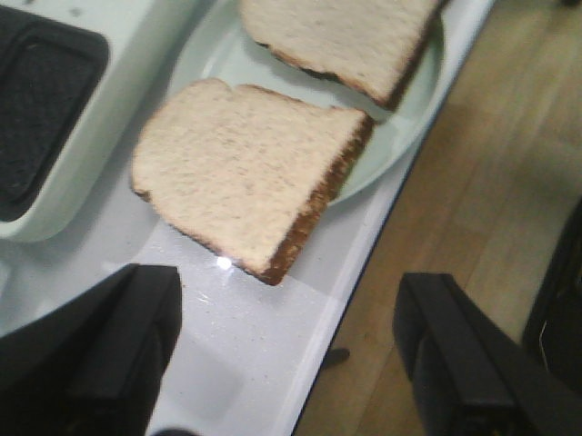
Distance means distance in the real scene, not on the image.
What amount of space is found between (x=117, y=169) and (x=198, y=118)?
9.6 centimetres

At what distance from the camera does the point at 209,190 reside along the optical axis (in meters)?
0.267

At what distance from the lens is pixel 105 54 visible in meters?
0.296

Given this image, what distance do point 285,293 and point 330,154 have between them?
8.5 centimetres

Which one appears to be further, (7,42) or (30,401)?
(7,42)

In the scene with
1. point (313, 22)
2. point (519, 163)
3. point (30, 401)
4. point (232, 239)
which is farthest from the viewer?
point (519, 163)

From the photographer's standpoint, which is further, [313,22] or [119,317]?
[313,22]

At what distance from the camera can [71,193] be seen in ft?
0.985

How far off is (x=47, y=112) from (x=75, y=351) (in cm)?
28.4

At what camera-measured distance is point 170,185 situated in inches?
10.93

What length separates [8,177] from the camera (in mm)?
310

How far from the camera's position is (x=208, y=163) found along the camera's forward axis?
276 millimetres

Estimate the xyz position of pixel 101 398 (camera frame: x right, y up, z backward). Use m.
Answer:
(-0.030, -0.031, -0.070)

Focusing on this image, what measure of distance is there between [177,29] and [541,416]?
327mm

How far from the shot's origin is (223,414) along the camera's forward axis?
0.842ft

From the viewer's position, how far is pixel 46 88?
12.64 inches

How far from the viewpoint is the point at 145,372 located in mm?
82

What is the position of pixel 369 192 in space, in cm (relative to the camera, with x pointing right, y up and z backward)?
(4.5, 0.3, -25.7)

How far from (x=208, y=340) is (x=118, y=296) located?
190mm

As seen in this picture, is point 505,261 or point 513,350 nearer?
point 513,350

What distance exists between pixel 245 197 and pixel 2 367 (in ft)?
0.618

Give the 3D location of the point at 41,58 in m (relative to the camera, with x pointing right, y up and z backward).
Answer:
(-0.185, 0.103, -0.333)

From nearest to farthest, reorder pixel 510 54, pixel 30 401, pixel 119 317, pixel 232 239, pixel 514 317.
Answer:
pixel 30 401 → pixel 119 317 → pixel 232 239 → pixel 514 317 → pixel 510 54
